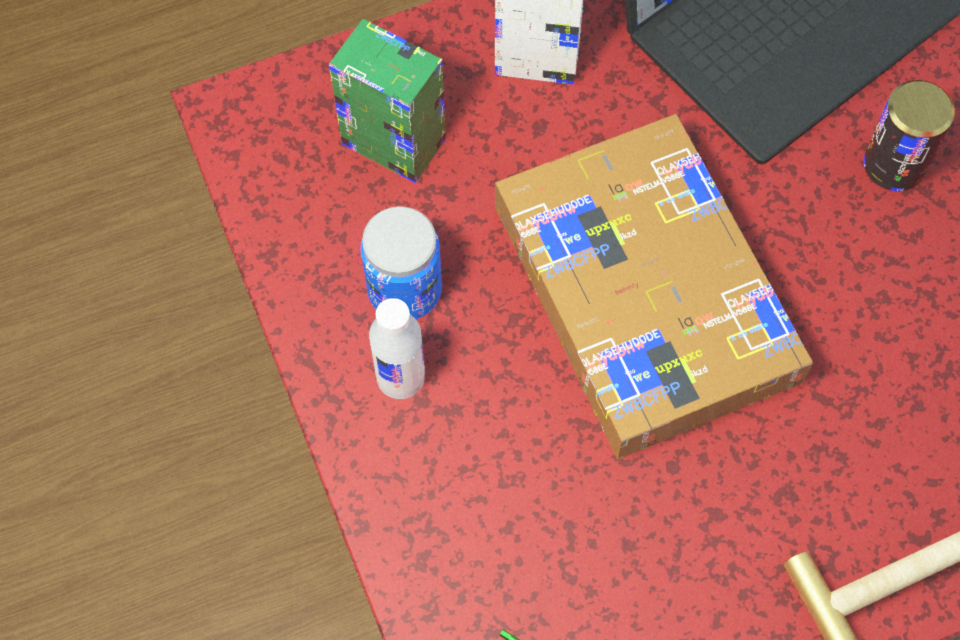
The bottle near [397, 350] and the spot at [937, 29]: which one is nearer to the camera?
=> the bottle near [397, 350]
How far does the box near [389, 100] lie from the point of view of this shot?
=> approximately 1.58 m
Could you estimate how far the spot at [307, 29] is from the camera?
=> approximately 2.88 m
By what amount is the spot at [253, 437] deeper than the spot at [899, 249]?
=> approximately 0.90 m
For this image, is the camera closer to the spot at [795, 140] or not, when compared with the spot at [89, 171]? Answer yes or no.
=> yes
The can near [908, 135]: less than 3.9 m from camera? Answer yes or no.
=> yes
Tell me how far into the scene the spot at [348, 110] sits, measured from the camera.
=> approximately 1.65 m
